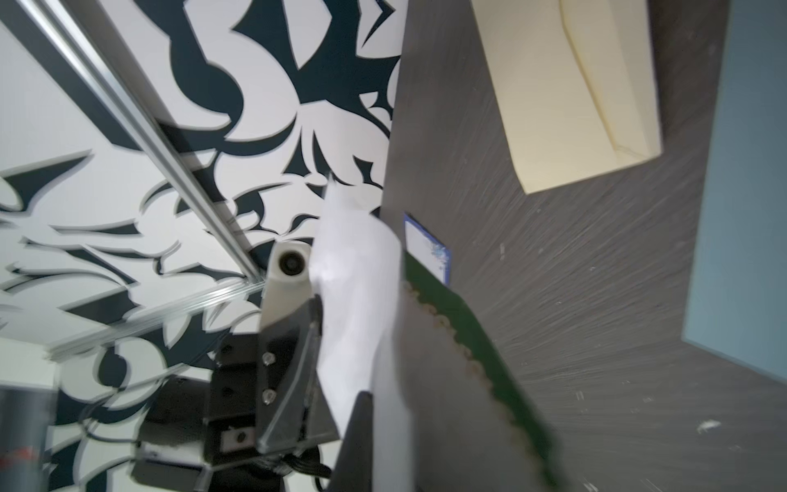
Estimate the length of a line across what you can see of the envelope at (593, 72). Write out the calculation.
True size ≈ 12.6 cm
Opposite edges: (496, 97), (652, 58)
Size in pixels = √((652 − 496)² + (97 − 58)²) = 161 px
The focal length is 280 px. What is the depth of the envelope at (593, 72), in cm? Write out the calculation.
Distance from the camera = focal length × true size ÷ size in pixels = 280 × 12.6 ÷ 161 = 21.9 cm
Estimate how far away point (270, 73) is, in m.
0.425
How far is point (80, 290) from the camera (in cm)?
59.8
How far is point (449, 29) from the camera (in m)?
0.329
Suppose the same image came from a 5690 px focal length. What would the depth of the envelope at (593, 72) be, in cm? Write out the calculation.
Distance from the camera = focal length × true size ÷ size in pixels = 5690 × 12.6 ÷ 161 = 445.3 cm
